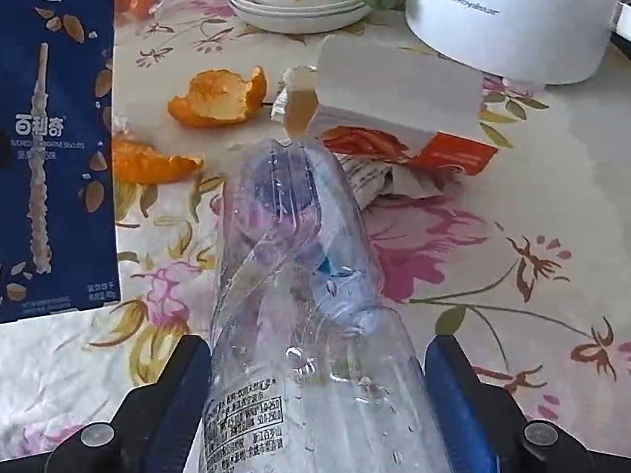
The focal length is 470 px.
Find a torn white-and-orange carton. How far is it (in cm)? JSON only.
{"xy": [382, 102], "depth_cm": 25.4}
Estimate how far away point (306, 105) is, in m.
0.262
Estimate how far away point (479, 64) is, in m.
0.376
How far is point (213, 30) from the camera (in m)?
0.474
